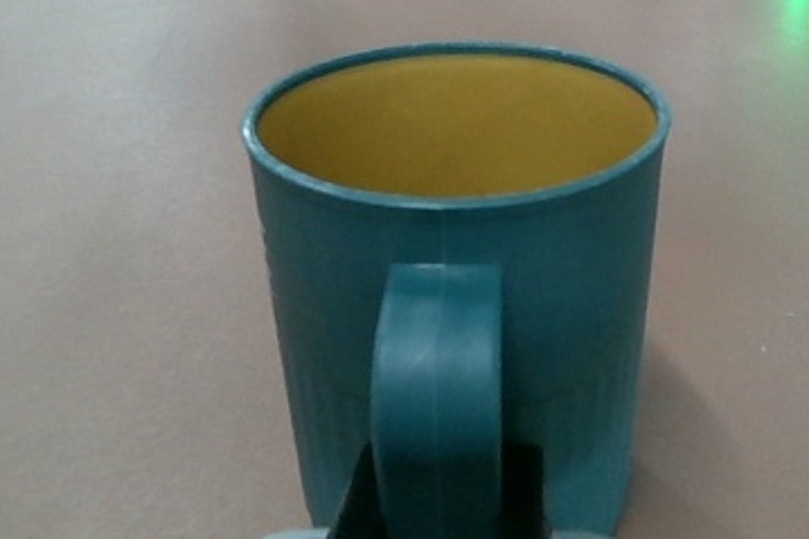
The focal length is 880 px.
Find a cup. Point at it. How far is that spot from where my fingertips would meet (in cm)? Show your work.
Where the fingertips would meet: at (450, 495), depth ≈ 16.4 cm
Cup: at (490, 289), depth ≈ 12.5 cm
Ahead = object depth − fingertip depth = 12.5 − 16.4 = -3.9 cm
Right of the fingertips ≈ 0.8 cm
Down from the fingertips ≈ -4.4 cm
Total distance = √(ahead² + right² + down²) = √((-3.9)² + 0.8² + (-4.4)²) = 5.9 cm
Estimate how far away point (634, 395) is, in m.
0.174
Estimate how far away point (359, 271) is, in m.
0.134
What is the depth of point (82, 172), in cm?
37.7
